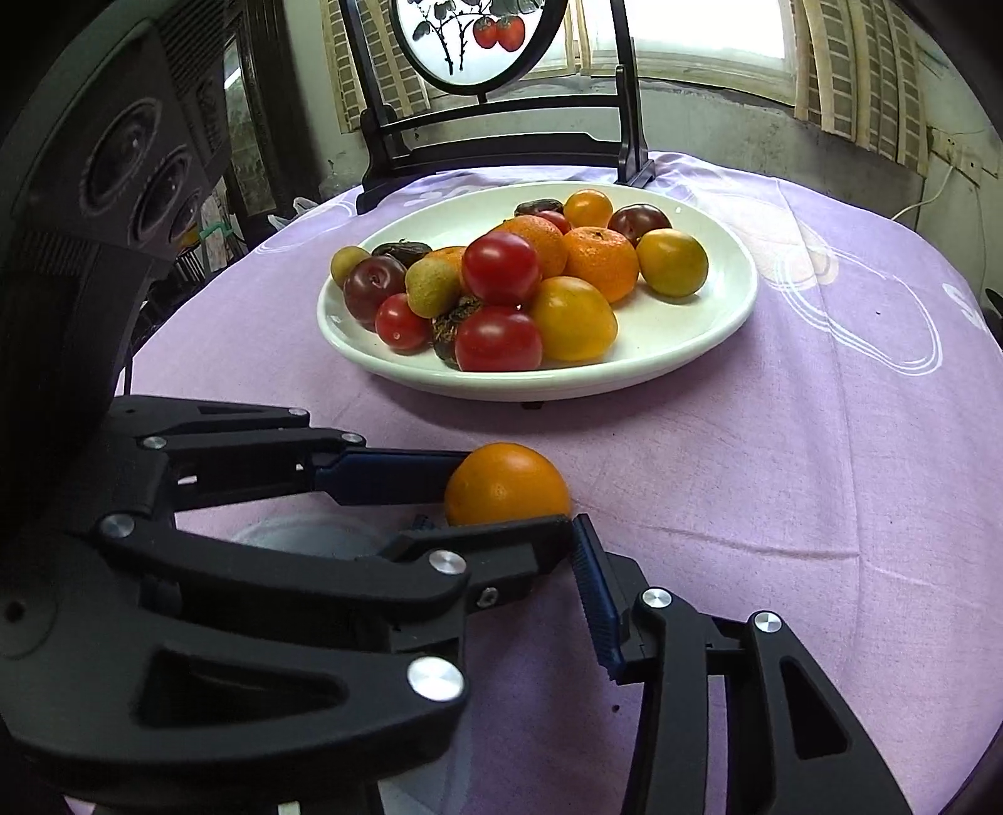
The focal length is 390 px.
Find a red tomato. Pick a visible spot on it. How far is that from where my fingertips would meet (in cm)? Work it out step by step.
Where the fingertips would meet: at (506, 533), depth ≈ 12.9 cm
Red tomato: at (499, 338), depth ≈ 13.3 cm
Ahead = object depth − fingertip depth = 13.3 − 12.9 = 0.4 cm
Right of the fingertips ≈ -0.2 cm
Down from the fingertips ≈ -6.7 cm
Total distance = √(ahead² + right² + down²) = √(0.4² + (-0.2)² + (-6.7)²) = 6.7 cm
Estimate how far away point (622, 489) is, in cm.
13.4
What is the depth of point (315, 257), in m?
0.336
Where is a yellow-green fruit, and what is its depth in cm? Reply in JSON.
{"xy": [430, 281], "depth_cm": 15.6}
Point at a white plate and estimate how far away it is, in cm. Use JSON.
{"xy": [663, 335], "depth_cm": 17.1}
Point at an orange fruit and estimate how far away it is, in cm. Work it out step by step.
Pixel: (503, 482)
Edges: (446, 488), (561, 475)
Span in pixels = √((561 − 446)² + (488 − 475)²) = 116 px
Physical span ≈ 3.5 cm
Depth = focal length × physical span ÷ span in pixels = 390 × 3.5 ÷ 116 = 11.8 cm
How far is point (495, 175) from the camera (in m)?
0.401
